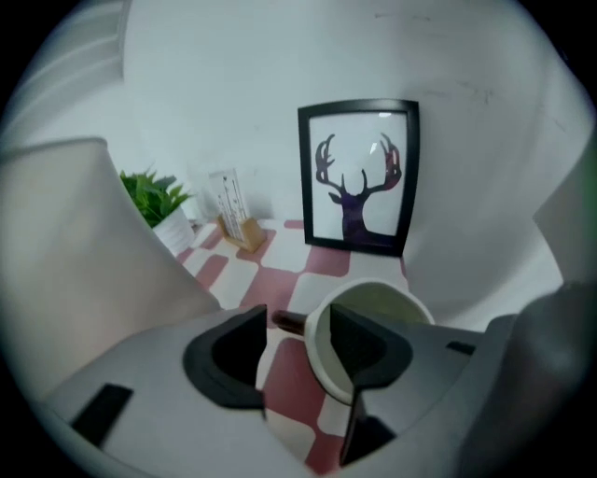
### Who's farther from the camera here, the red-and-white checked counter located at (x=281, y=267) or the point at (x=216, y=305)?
the red-and-white checked counter located at (x=281, y=267)

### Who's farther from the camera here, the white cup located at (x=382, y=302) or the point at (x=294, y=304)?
the point at (x=294, y=304)

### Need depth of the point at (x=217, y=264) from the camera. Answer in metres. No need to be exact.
0.25 m

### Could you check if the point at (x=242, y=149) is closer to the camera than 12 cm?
no

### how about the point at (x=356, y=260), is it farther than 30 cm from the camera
no

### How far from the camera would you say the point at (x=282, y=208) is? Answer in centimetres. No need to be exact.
31 cm

